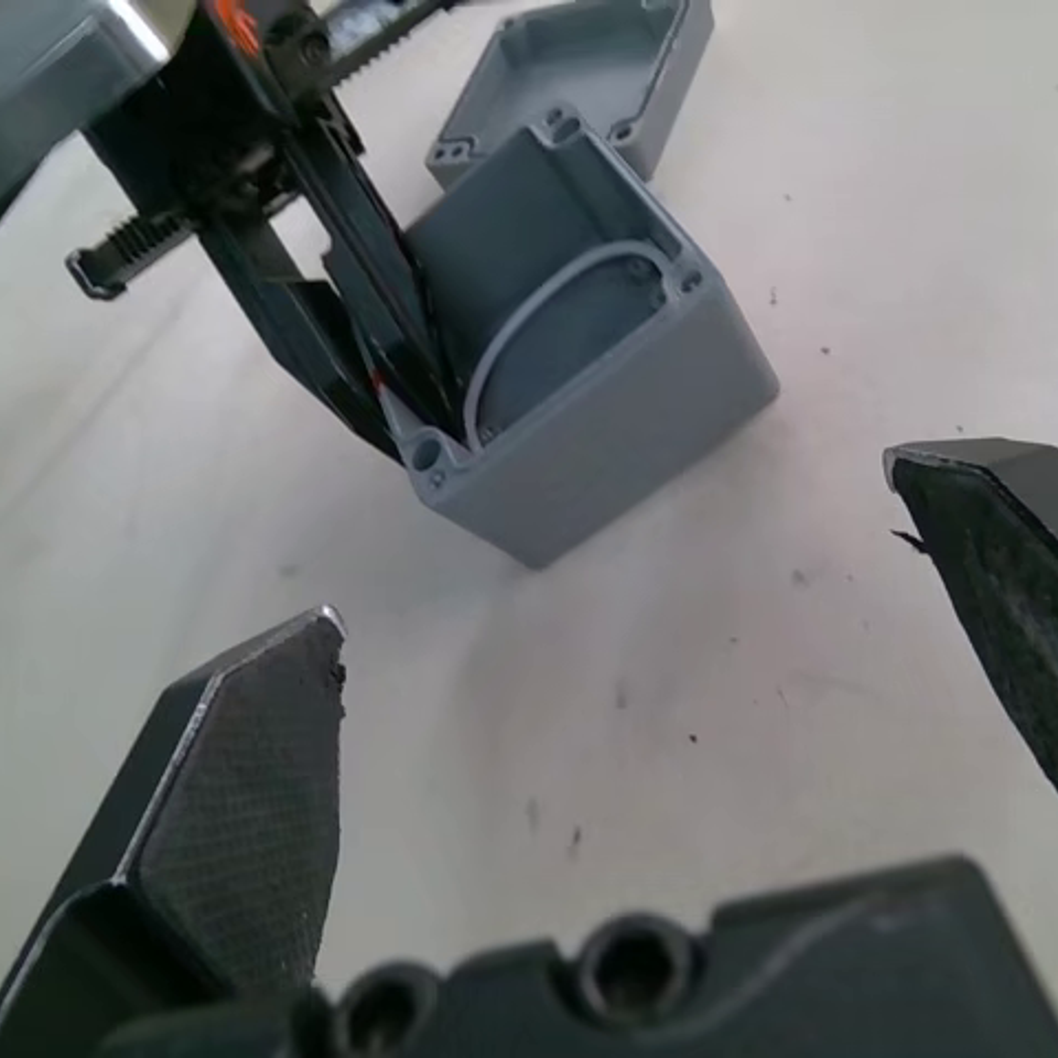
Prompt: Can the hand, opened 1 in, get around the grey box seen at (611, 358)? Yes or no?
Response: no

Prompt: the depth at the grey box seen at (611, 358)? [inches] Leave out the unit.
Response: 6.4

